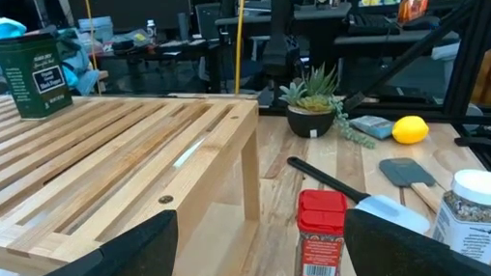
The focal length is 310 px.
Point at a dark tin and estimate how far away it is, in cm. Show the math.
Position in the image: (32, 63)
Edges: (22, 36), (45, 117)
Apparent size = √((45 − 22)² + (117 − 36)²) = 84 px
Real size ≈ 8.1 cm
Distance = focal length × real size / apparent size = 310 × 8.1 / 84 = 29.9 cm
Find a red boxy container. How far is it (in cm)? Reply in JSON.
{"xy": [319, 237], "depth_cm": 29.0}
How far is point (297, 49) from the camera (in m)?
0.70
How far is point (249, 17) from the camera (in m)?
1.08
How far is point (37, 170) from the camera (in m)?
0.23
